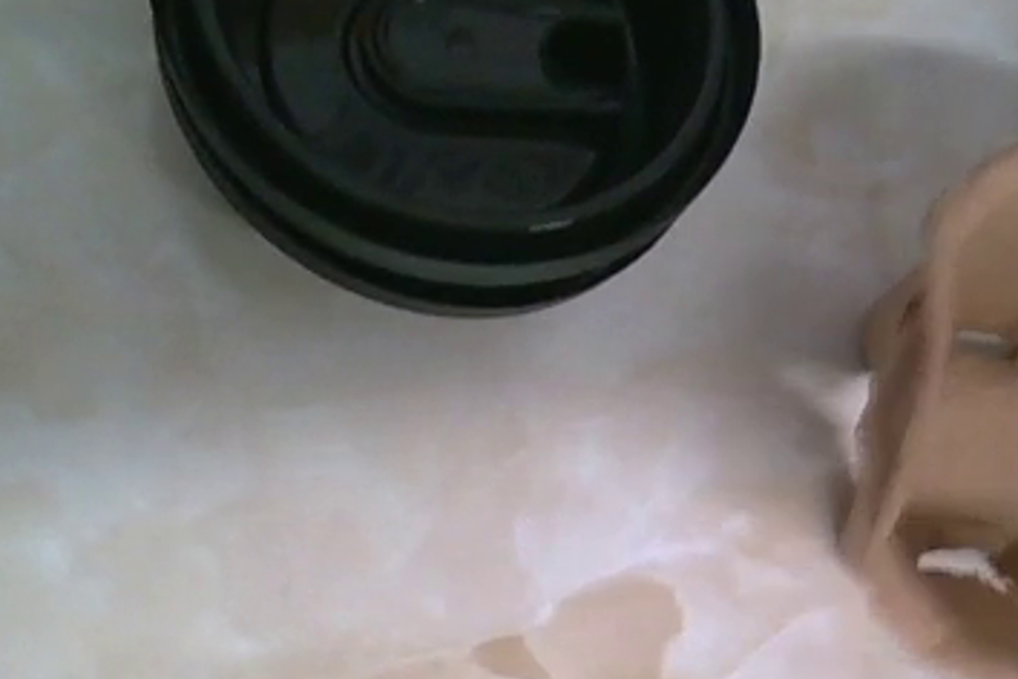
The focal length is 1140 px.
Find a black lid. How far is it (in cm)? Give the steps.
Location: (455, 15)
Edge pixels: (159, 48), (757, 48)
Span in pixels = 757 - 159 = 598 px
Real span ≈ 8.8 cm
Distance = focal length × real span / span in pixels = 1140 × 8.8 / 598 = 16.8 cm
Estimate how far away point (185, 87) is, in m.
0.154
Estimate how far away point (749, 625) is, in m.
0.221
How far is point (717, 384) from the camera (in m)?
0.220
